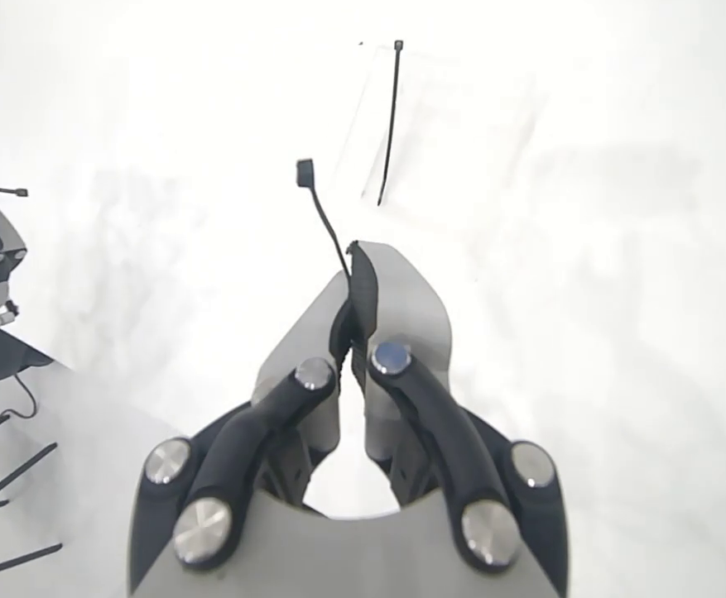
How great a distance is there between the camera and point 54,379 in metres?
1.754

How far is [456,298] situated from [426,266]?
30 mm

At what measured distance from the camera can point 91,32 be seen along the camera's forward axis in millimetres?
367

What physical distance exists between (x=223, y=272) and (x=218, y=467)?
0.994 ft

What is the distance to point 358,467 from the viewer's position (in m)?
0.297

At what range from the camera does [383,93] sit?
24.8cm

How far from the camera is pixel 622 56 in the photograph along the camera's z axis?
181mm

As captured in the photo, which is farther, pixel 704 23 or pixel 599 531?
pixel 599 531

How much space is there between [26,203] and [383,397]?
1.882 ft

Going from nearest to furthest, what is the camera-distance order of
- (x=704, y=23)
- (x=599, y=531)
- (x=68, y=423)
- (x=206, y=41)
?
(x=704, y=23) → (x=599, y=531) → (x=206, y=41) → (x=68, y=423)

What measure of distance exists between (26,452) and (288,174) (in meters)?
2.430

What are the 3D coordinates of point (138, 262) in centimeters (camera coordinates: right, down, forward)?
(-23.3, -4.1, 39.8)

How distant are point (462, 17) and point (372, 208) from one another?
0.444ft

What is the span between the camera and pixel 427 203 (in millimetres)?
247

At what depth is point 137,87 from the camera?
13.93 inches

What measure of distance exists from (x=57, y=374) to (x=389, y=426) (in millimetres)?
2141

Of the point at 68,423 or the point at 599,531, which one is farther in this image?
the point at 68,423

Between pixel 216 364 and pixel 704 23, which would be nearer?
pixel 704 23

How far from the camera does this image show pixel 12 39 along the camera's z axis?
0.421 metres

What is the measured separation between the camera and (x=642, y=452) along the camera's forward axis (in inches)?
8.06

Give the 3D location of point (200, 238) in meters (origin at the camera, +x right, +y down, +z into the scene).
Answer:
(-0.152, -0.059, 0.355)

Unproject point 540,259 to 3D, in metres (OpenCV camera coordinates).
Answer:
(0.109, -0.025, 0.217)

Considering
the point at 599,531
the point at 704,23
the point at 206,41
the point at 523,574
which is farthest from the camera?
the point at 206,41
